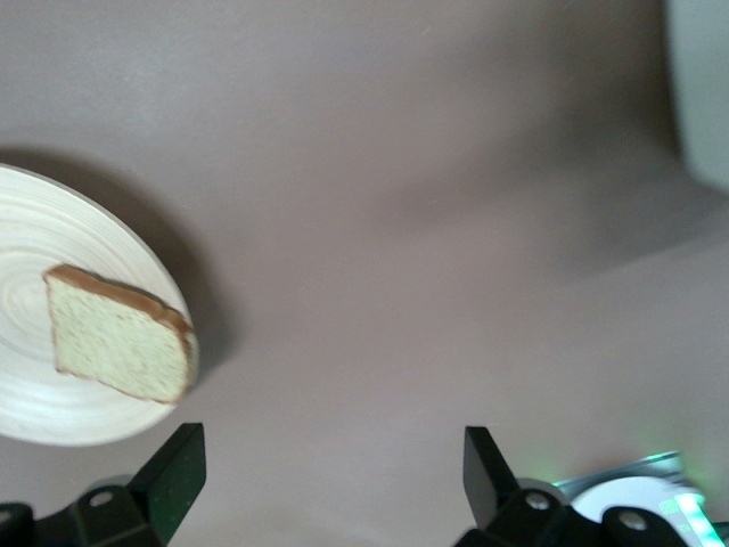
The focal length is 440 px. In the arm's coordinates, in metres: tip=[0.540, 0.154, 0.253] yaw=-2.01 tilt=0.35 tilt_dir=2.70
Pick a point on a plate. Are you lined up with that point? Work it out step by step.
Plate: at (51, 227)
Where the gripper would land: (351, 214)
Offset right in the picture ≈ -0.250 m
Offset up in the picture ≈ 0.002 m
Picture right, in the arm's axes = (cos(yaw), sin(yaw)) = (cos(-2.01), sin(-2.01)) = (-0.425, -0.905)
Picture up, in the arm's axes = (-sin(yaw), cos(yaw)) = (0.905, -0.425)
Move = offset right × picture right + offset up × picture up = -0.250 × (-0.425, -0.905) + 0.002 × (0.905, -0.425) = (0.108, 0.225) m
Goal = tip + move = (0.540, 0.154) + (0.108, 0.225) = (0.648, 0.379) m
Distance to move = √(0.108² + 0.225²) = 0.250 m
Lined up (within 0.02 m)? 0.250 ≥ 0.02, so no
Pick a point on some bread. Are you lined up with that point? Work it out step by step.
Bread: at (117, 336)
Where the gripper would land: (351, 214)
Offset right in the picture ≈ -0.217 m
Offset up in the picture ≈ -0.102 m
Picture right, in the arm's axes = (cos(yaw), sin(yaw)) = (cos(-2.01), sin(-2.01)) = (-0.425, -0.905)
Picture up, in the arm's axes = (-sin(yaw), cos(yaw)) = (0.905, -0.425)
Move = offset right × picture right + offset up × picture up = -0.217 × (-0.425, -0.905) + (-0.102) × (0.905, -0.425) = (0.000, 0.240) m
Goal = tip + move = (0.540, 0.154) + (0.000, 0.240) = (0.540, 0.394) m
Distance to move = √(0.000² + 0.240²) = 0.240 m
Lined up (within 0.02 m)? 0.240 ≥ 0.02, so no
